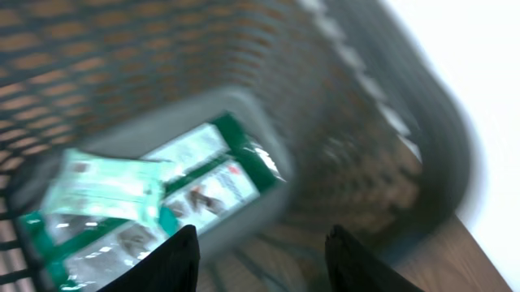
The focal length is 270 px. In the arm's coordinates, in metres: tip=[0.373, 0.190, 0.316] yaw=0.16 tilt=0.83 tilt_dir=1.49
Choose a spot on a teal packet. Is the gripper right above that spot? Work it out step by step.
Teal packet: at (89, 254)
Where the gripper would land: (208, 239)
Gap right in the picture: about -0.141 m
Gap up in the picture: about -0.019 m
Picture right, in the arm's axes = (cos(yaw), sin(yaw)) = (cos(0.16), sin(0.16)) = (0.987, 0.159)
Picture up, in the arm's axes = (-sin(yaw), cos(yaw)) = (-0.159, 0.987)
Move = gap right * picture right + gap up * picture up = -0.141 * (0.987, 0.159) + (-0.019) * (-0.159, 0.987) = (-0.136, -0.041) m
New position = tip + move = (0.373, 0.190) + (-0.136, -0.041) = (0.237, 0.149) m
Length of the move = sqrt((-0.136)^2 + (-0.041)^2) = 0.142 m
Lined up (within 0.02 m)? 0.142 >= 0.02, so no
